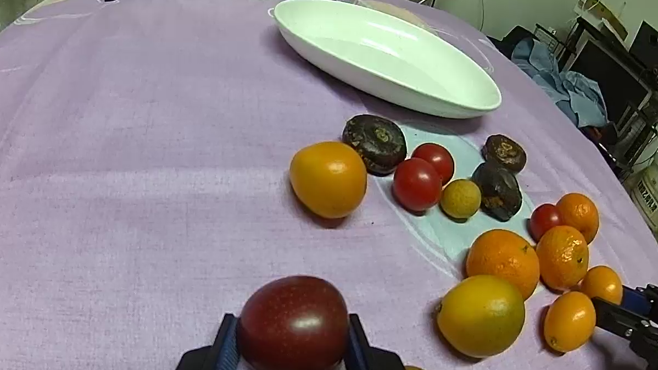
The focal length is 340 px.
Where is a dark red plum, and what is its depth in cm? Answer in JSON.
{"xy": [292, 330], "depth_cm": 9.8}
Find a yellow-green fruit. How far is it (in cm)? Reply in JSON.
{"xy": [481, 315], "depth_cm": 11.8}
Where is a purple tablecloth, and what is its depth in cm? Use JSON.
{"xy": [97, 174], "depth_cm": 15.4}
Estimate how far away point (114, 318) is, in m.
0.115
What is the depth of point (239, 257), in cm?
14.5
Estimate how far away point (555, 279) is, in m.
0.164
